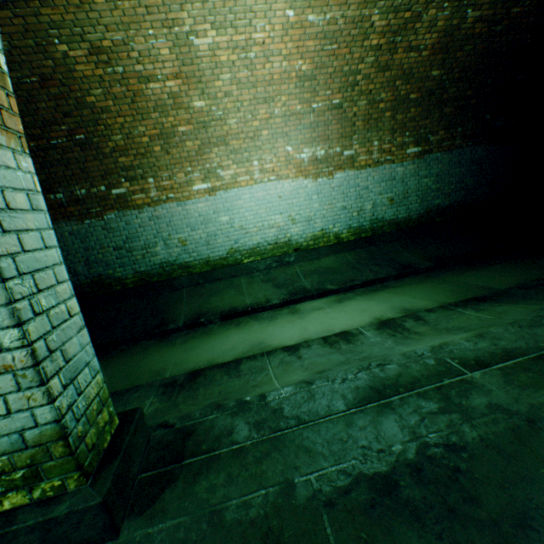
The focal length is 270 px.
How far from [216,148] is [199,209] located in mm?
1295

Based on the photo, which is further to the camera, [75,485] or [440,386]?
[440,386]

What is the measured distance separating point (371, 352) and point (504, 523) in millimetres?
1613

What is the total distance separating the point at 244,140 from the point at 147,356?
4480mm

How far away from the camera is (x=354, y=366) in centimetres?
218

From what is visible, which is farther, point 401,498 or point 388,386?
point 388,386

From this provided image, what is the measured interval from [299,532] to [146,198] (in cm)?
582

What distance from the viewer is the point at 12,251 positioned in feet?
3.71

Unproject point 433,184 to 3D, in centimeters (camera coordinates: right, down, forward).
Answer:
(399, -216, 673)

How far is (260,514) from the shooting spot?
1245 mm

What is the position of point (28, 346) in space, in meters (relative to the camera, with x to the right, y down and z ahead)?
(-1.00, 0.31, 1.12)

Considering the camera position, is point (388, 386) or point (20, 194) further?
point (388, 386)

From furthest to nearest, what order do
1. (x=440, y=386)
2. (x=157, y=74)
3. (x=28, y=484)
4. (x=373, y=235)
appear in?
(x=373, y=235) > (x=157, y=74) > (x=440, y=386) > (x=28, y=484)

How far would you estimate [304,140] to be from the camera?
232 inches

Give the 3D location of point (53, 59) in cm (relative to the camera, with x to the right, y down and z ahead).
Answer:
(-327, -319, 407)

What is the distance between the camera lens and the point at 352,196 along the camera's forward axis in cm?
642

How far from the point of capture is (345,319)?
4113 millimetres

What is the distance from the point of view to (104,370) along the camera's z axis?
12.9 feet

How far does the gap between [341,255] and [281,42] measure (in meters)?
4.20

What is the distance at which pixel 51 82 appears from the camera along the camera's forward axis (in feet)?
14.2

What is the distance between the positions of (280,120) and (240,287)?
11.7 feet

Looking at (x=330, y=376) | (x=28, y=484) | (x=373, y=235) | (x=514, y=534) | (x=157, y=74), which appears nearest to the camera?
(x=514, y=534)

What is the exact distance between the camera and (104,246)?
5.67 meters
